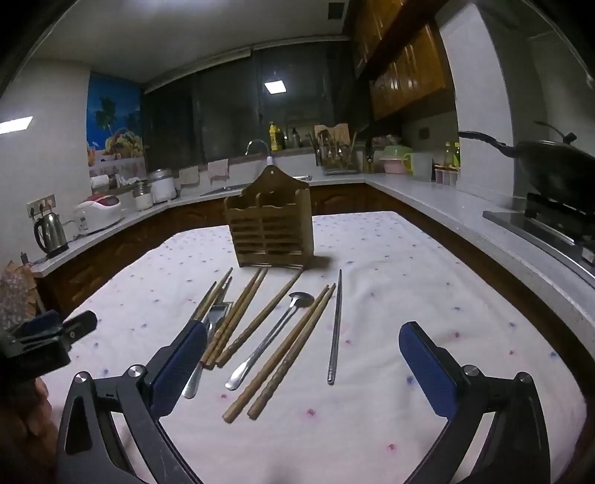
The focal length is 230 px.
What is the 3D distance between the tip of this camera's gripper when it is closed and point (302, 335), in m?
0.128

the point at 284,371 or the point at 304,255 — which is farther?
the point at 304,255

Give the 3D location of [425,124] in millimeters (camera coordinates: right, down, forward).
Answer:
(910, -973, 1307)

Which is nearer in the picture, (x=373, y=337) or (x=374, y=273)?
(x=373, y=337)

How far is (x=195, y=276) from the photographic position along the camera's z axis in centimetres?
41.4

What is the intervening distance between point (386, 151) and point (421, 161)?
65.5cm

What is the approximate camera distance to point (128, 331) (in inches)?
10.11

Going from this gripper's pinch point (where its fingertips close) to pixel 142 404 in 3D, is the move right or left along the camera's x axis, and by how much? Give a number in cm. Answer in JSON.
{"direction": "left", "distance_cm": 4.9}

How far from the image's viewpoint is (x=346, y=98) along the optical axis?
1.710 m

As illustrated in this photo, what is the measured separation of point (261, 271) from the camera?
409mm

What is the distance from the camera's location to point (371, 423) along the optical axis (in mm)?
138

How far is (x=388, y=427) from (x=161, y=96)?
2.936m

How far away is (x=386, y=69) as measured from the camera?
43.89 inches

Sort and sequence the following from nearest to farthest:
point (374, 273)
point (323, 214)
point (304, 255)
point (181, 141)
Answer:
1. point (374, 273)
2. point (304, 255)
3. point (323, 214)
4. point (181, 141)

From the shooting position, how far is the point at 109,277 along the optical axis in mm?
890

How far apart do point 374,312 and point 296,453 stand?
0.613ft

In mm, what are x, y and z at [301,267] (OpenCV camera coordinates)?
(-2, 20, 404)

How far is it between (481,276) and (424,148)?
150.1 centimetres

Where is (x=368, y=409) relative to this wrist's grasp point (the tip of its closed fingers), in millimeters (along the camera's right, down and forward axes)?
(53, 88, 22)

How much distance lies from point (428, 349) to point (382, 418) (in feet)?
0.364

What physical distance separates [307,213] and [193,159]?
214.3cm

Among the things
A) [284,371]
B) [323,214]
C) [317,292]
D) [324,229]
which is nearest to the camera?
[284,371]

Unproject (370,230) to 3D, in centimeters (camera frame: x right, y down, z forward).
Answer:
(16.6, -6.2, 54.3)

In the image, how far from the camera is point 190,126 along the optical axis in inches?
73.38

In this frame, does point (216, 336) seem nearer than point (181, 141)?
Yes

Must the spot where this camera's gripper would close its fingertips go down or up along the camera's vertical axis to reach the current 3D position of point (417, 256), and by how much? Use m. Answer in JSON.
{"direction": "up", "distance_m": 0.036}

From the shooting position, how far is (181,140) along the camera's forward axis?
75.60 inches
